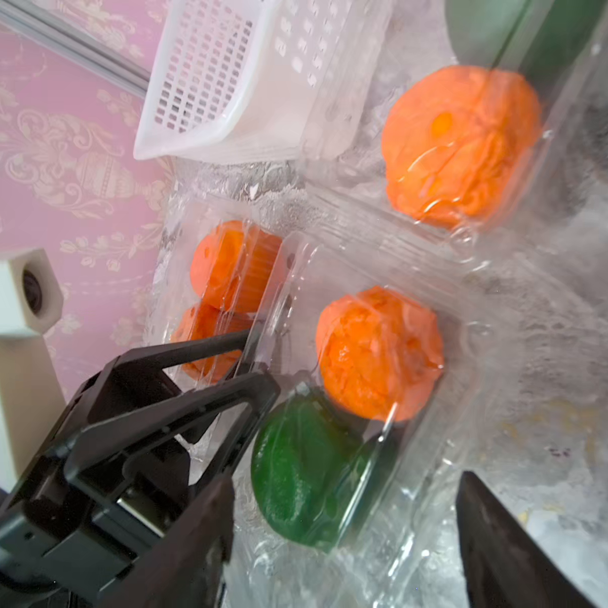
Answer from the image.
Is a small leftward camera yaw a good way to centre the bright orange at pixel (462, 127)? no
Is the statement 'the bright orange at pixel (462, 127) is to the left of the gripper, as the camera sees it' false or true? false
